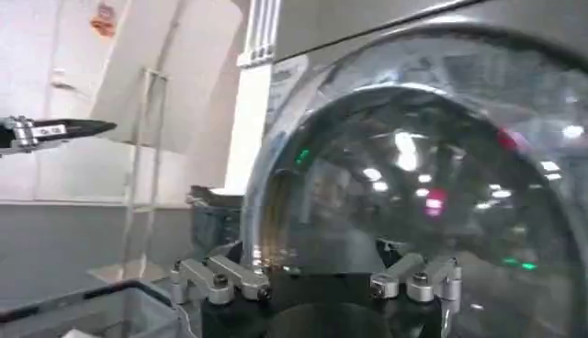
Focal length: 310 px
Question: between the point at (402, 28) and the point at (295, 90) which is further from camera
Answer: the point at (295, 90)

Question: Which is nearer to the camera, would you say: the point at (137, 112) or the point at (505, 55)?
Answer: the point at (505, 55)

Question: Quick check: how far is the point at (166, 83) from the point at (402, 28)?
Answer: 134 cm

